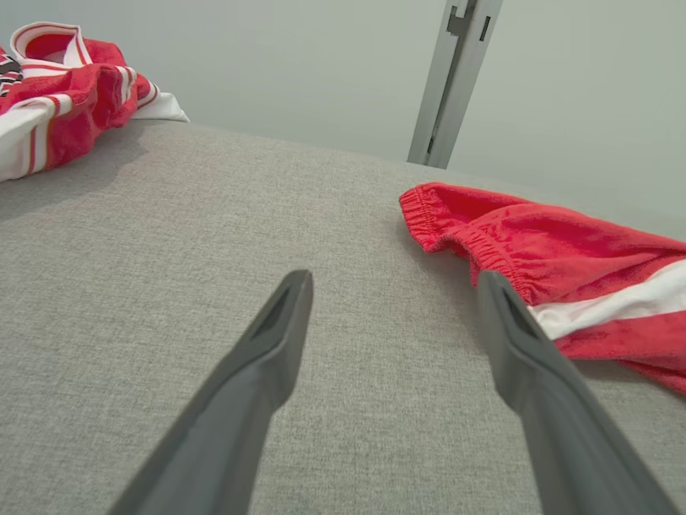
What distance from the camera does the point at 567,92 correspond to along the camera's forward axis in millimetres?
659

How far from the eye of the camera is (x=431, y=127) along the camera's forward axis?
706 mm

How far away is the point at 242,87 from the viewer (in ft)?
2.208

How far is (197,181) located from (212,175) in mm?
15

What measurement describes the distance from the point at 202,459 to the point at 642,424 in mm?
232

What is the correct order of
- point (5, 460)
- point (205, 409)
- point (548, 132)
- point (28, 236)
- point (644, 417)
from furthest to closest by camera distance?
point (548, 132) → point (28, 236) → point (644, 417) → point (5, 460) → point (205, 409)

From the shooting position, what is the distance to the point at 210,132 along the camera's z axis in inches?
16.67

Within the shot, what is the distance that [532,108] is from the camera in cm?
67.7

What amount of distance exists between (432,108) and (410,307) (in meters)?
0.539

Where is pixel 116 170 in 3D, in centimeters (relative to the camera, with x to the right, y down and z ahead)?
(-16.7, -6.5, 32.0)

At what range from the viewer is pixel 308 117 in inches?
27.50

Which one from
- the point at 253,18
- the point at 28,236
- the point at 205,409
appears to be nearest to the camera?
the point at 205,409

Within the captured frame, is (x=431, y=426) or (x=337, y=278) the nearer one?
(x=431, y=426)

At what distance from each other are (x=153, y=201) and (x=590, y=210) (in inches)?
16.08

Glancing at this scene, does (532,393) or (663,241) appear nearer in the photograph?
(532,393)

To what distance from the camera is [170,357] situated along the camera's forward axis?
19.8 centimetres

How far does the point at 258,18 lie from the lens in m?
0.613

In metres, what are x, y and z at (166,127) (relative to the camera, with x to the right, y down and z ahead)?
(-0.170, -0.127, 0.416)

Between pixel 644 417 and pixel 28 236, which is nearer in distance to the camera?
pixel 644 417

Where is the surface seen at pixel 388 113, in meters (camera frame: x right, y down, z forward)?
(0.079, -0.244, 0.690)

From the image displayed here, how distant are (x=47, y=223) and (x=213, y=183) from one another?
0.107 meters

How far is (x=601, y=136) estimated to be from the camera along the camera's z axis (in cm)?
69.9

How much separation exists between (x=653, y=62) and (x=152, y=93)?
29.39 inches
